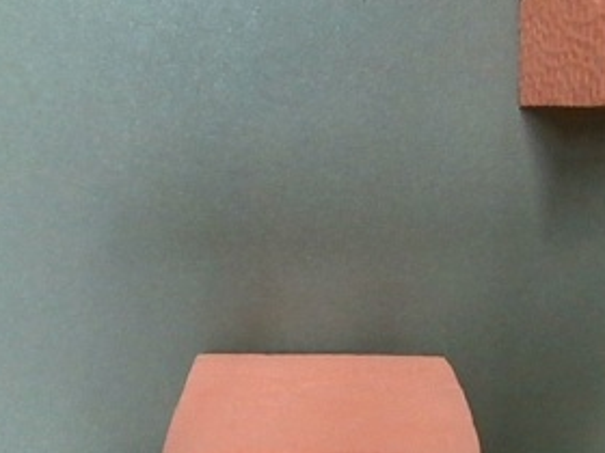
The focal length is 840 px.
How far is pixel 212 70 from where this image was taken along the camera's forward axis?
0.20 m

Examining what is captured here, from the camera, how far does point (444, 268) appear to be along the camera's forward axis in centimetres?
20.7

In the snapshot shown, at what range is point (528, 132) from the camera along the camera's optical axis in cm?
20.3

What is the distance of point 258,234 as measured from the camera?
0.20 metres

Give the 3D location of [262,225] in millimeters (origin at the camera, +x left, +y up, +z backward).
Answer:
(9, 0, -205)

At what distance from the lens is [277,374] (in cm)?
17.9

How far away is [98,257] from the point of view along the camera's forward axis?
0.20m

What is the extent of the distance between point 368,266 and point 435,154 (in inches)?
1.27

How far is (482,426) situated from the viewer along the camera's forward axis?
213 mm

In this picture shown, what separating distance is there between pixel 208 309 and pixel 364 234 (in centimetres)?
4.2

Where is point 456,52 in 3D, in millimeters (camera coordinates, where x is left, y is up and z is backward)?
(-37, 42, -200)

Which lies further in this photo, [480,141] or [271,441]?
[480,141]

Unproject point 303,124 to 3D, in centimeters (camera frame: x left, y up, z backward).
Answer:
(-0.1, 2.5, -20.1)

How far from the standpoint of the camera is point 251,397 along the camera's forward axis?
166mm

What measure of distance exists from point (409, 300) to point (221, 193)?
53mm

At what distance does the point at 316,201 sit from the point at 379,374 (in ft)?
0.16

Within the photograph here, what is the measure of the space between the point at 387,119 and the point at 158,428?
0.10 metres

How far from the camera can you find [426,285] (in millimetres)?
208

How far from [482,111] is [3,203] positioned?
11.6 centimetres

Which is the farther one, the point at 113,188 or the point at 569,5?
the point at 113,188

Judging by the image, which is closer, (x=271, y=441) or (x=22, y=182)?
(x=271, y=441)
